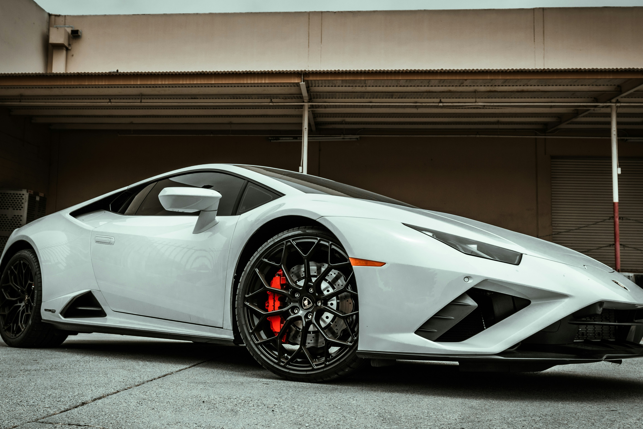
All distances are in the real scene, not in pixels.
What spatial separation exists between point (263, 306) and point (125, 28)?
1328cm

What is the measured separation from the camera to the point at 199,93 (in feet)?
31.5

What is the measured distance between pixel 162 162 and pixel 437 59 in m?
6.95

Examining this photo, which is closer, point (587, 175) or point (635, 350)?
point (635, 350)

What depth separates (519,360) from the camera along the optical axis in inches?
83.4

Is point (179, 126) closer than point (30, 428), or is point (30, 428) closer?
point (30, 428)

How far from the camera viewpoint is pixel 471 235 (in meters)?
2.43

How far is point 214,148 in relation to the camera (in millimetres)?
13032

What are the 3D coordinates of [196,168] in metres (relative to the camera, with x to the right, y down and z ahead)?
(-0.75, -0.27, 3.33)

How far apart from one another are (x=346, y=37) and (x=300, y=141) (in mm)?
2938

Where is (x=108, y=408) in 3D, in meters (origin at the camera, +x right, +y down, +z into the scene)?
(-0.71, 0.64, 1.85)

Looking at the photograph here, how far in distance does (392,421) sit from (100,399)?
104 centimetres

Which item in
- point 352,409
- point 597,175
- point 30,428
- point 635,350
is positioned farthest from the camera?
point 597,175

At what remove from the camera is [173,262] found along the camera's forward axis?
2977mm

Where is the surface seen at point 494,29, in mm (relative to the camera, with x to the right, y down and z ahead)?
(4088, -4359, 13308)

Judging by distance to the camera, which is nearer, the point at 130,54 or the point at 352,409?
the point at 352,409

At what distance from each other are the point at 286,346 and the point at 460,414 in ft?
2.99

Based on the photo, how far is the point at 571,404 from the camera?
2.12 meters

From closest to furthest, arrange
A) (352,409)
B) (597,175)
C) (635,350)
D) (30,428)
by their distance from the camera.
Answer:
(30,428) → (352,409) → (635,350) → (597,175)

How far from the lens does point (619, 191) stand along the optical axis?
12.8m

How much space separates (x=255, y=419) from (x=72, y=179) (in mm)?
13008

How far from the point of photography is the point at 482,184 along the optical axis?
12696mm

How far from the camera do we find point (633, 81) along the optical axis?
342 inches
